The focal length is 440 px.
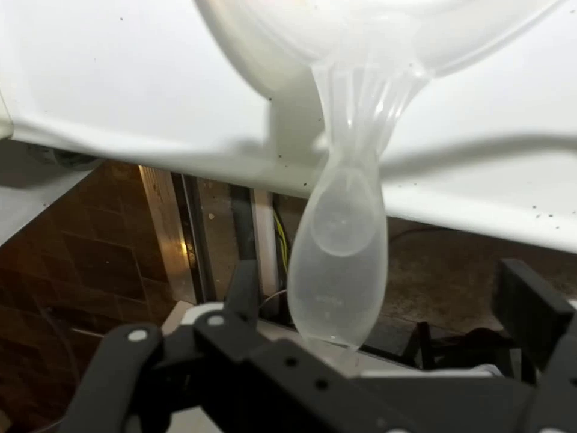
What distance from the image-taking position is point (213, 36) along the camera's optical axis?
216mm

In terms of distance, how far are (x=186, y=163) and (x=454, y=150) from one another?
0.505 ft

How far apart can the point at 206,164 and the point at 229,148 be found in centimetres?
2.1

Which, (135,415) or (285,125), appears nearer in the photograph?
(135,415)

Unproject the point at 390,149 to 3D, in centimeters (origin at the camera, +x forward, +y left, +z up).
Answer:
(23.0, -5.3, 3.5)

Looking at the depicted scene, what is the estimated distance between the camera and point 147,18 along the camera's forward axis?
0.219m

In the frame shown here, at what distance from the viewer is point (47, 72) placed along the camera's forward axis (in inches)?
10.01

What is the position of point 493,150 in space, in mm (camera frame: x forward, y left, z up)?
(213, -100, 32)

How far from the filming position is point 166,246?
158.9 centimetres

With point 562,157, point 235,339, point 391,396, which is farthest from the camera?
point 562,157

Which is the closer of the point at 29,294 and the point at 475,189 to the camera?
the point at 475,189

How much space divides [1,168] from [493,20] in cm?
71.2

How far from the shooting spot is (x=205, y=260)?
1.572 meters

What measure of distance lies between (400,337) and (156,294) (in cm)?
102.0

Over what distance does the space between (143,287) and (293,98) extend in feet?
5.574

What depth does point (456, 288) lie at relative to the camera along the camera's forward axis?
62.04 inches

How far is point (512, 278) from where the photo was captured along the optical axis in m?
0.144

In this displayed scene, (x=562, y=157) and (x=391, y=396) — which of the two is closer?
(x=391, y=396)

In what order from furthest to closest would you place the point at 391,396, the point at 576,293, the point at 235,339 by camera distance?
the point at 576,293, the point at 235,339, the point at 391,396

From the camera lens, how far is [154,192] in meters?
1.442

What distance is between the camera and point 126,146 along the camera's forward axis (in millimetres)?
273

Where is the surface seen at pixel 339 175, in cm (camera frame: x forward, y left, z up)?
(14.3, -1.7, 1.3)

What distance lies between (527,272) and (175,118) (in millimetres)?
194
